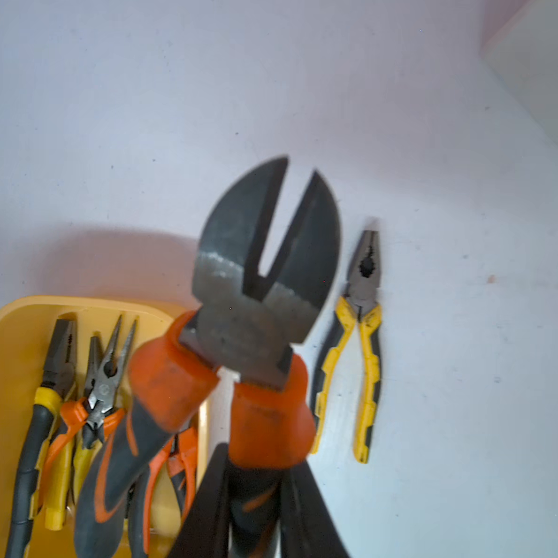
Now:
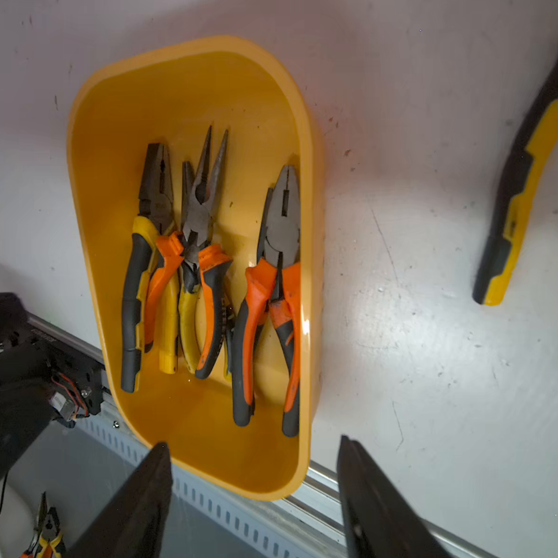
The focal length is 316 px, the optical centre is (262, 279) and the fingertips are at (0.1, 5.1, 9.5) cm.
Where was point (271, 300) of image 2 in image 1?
[169, 455]
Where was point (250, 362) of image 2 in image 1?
[149, 514]
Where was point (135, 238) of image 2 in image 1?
[37, 408]
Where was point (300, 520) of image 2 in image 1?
out of view
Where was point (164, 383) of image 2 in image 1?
[50, 542]
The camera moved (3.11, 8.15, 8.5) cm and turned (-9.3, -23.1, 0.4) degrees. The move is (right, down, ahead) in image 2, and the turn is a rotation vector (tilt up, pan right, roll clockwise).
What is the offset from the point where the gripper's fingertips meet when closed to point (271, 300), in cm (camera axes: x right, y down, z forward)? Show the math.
Match in image 1: (169, 455)
Lens distortion: small, but non-square pixels can throw off triangulation
Depth by eye ≈ 21.4 cm
Right of the camera = (x - centre x) · depth / focal length = (271 - 262) · 21.4 / 316 = 0.6 cm
Down from the camera = (y - centre y) · depth / focal length = (300 - 279) · 21.4 / 316 = 1.4 cm
Offset = (right, down, depth) - fingertips = (0.6, 1.4, 21.4) - (0.1, 5.1, 9.5) = (0.5, -3.7, 11.9) cm
Would the fingertips close on that exact spot? no
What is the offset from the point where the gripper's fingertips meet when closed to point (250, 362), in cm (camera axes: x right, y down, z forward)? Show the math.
Match in image 1: (149, 514)
Lens distortion: small, but non-square pixels can throw off triangulation
Depth by eye ≈ 21.8 cm
Right of the camera ≈ -0.8 cm
Down from the camera ≈ 5.3 cm
Offset = (right, down, depth) - fingertips = (-0.8, 5.3, 21.8) - (0.1, 5.1, 9.5) = (-0.9, 0.2, 12.3) cm
Would the fingertips close on that exact spot? no
